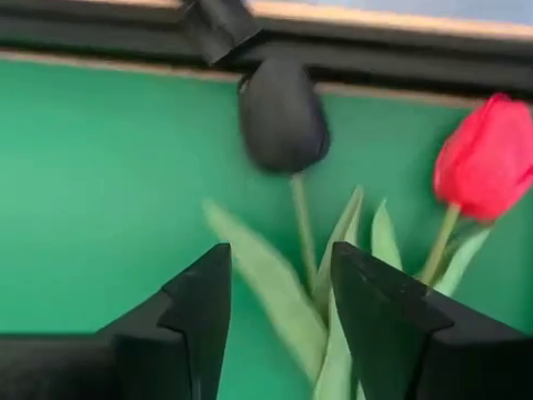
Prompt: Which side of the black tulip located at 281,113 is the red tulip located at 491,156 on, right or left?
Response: right

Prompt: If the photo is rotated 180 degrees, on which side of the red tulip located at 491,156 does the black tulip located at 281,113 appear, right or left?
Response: right

